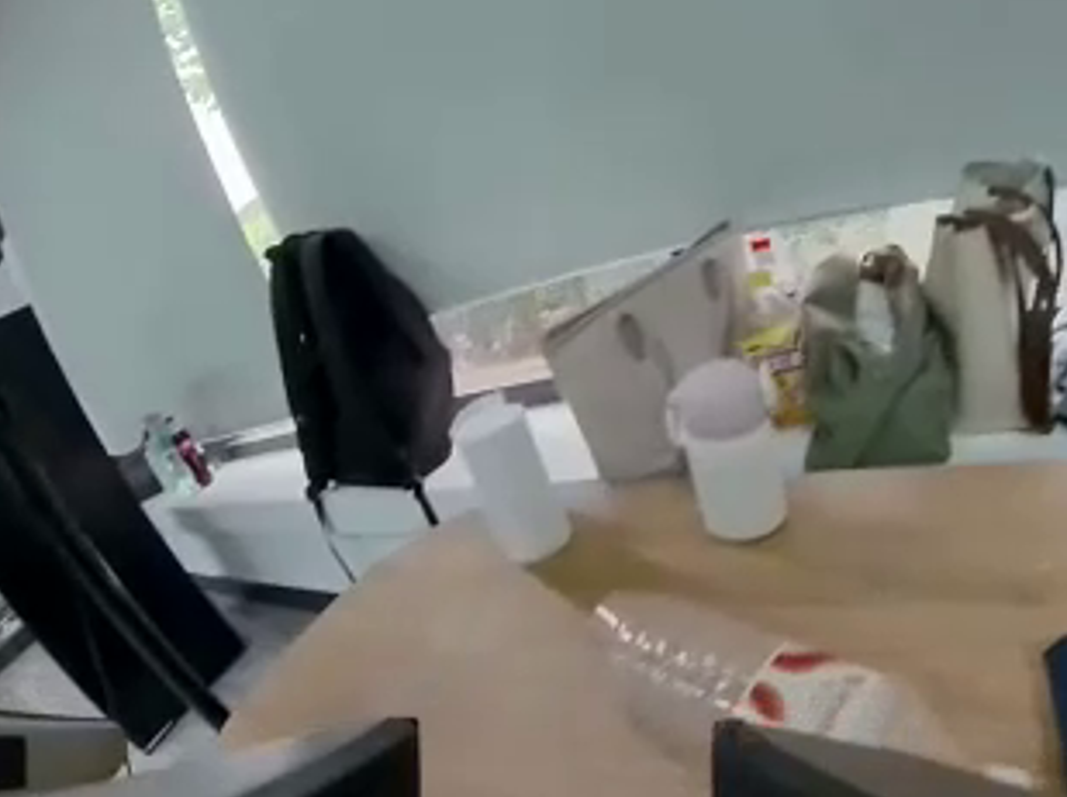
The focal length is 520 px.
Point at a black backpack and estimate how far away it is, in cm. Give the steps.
Pixel: (367, 377)
Edges: (340, 229), (388, 484)
Apparent size = √((388 - 340)² + (484 - 229)²) = 259 px
Physical size ≈ 42.1 cm
Distance = focal length × physical size / apparent size = 520 × 42.1 / 259 = 84.5 cm
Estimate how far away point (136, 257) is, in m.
1.118
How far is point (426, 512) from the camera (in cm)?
85.6
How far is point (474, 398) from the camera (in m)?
1.055
